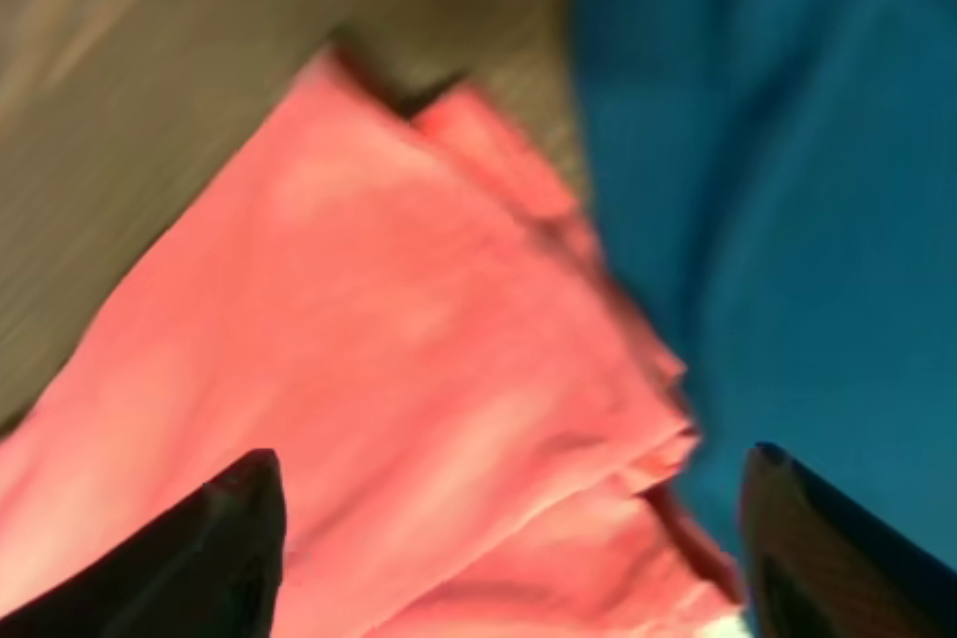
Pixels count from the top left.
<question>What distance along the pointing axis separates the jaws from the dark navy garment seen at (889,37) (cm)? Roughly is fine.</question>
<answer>Still 13 cm.</answer>
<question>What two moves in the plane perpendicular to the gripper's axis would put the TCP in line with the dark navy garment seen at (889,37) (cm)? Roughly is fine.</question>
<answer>Shift 11 cm right and 4 cm up.</answer>
